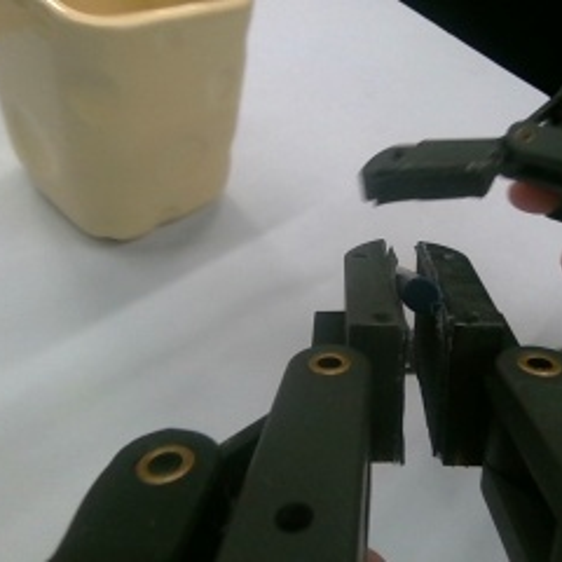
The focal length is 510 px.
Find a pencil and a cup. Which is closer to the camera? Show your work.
Pencil: pixel (417, 289), depth ≈ 9.5 cm
Cup: pixel (118, 106), depth ≈ 18.5 cm
Depths: 9.5 < 18.5
Closer to the camera: pencil
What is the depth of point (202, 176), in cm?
25.0
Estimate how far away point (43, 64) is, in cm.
17.8
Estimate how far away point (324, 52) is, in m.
0.42
